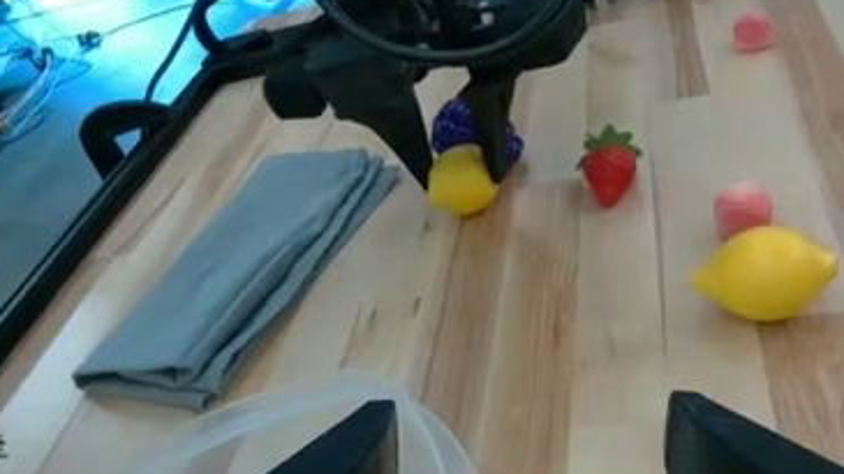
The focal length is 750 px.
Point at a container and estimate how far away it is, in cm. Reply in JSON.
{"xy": [308, 410], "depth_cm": 40.2}
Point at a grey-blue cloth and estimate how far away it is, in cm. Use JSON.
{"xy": [253, 260], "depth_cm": 49.1}
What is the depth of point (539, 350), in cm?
38.7
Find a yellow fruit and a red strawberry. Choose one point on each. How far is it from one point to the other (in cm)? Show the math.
Yellow fruit: at (771, 269), depth ≈ 33.7 cm
Red strawberry: at (606, 165), depth ≈ 45.0 cm
Offset in the image plane ≈ 8.5 cm
Depth offset = 45.0 - 33.7 = 11.3 cm
Distance = √(offset in the image plane² + depth offset²) = √(8.5² + 11.3²) = 14.1 cm
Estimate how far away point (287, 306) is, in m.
0.471
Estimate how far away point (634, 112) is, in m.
0.536
